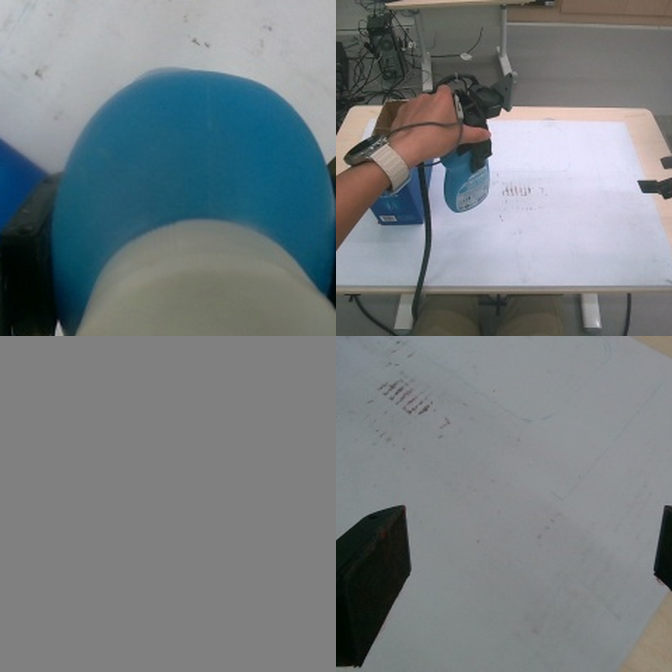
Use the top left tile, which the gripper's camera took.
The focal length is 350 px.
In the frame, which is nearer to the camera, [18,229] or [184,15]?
[18,229]

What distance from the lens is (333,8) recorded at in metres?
0.32

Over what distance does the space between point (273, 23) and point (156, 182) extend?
28.6cm

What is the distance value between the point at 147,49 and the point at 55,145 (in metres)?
0.13

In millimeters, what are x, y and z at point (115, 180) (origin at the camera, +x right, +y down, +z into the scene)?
(-11, 3, 76)

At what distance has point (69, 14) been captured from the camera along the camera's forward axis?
1.009ft

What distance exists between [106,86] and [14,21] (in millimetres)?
102

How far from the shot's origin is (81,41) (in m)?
0.31

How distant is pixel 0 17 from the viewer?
0.31 meters

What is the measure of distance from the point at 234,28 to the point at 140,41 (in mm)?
82

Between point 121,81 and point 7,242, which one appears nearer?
point 7,242

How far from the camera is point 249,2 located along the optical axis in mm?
306

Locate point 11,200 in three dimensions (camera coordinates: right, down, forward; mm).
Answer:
(-130, 27, 283)

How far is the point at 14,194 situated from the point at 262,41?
25.3 centimetres

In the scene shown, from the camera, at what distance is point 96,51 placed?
1.036ft

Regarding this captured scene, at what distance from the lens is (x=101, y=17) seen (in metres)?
0.31

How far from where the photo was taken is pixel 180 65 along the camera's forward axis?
31.9cm

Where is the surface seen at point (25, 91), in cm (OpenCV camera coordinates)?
(-13.7, -7.3, 32.7)

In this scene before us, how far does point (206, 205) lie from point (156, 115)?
23mm

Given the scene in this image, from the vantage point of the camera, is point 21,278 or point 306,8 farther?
point 306,8

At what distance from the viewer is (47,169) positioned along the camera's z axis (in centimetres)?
34.8
